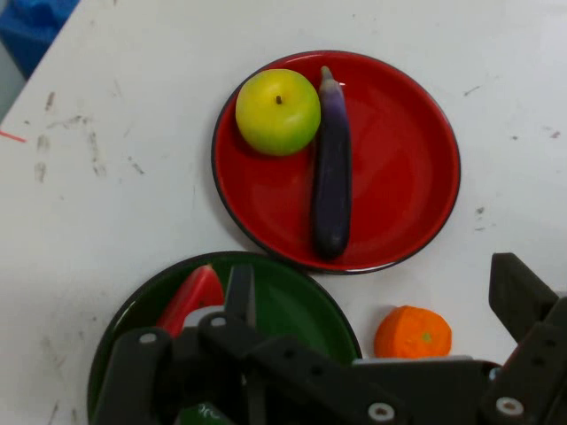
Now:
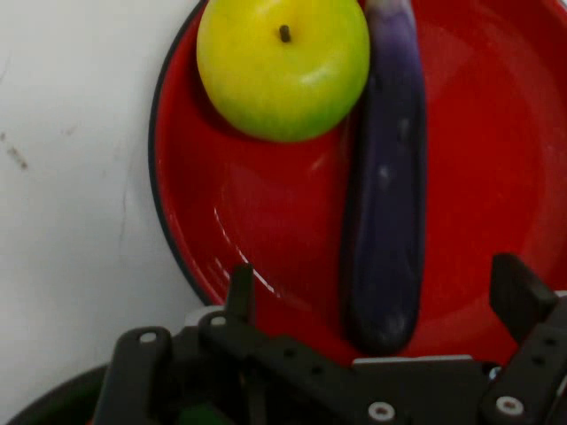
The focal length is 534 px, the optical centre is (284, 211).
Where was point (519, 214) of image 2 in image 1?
[405, 192]
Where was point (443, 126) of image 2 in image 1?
[363, 149]
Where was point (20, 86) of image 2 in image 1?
[138, 133]
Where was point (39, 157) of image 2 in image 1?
[149, 167]
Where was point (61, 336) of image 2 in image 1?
[164, 255]
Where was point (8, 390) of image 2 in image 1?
[136, 282]
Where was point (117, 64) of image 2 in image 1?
[189, 122]
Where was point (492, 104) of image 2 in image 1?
[388, 139]
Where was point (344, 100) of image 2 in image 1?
[309, 130]
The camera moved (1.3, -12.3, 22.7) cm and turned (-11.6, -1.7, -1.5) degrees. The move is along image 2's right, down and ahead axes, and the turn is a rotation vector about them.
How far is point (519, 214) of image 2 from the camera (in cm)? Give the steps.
Same point in image 1: (405, 192)
Lens distortion: small
Without the rotation = (405, 192) rotated by (11.6, 1.7, 1.5) degrees = (427, 84)
Disparity in y = 84 - 214 = -130 px
Pixels from centre = 84 - 211 = -127 px
Depth = (focal length × move down - pixels from centre × move ahead) / disparity = (534 × (-12.3) - (-127) × 22.7) / (-130) = (-6568.2 - (-2882.9)) / (-130) = -3685.3 / (-130) = 28.3 cm
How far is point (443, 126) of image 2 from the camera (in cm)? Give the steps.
Same point in image 1: (363, 149)
Lens distortion: small
Without the rotation = (363, 149) rotated by (11.6, 1.7, 1.5) degrees = (386, 37)
Disparity in y = 37 - 126 = -89 px
Pixels from centre = 37 - 211 = -174 px
Depth = (focal length × move down - pixels from centre × move ahead) / disparity = (534 × (-12.3) - (-174) × 22.7) / (-89) = (-6568.2 - (-3949.8)) / (-89) = -2618.4 / (-89) = 29.4 cm
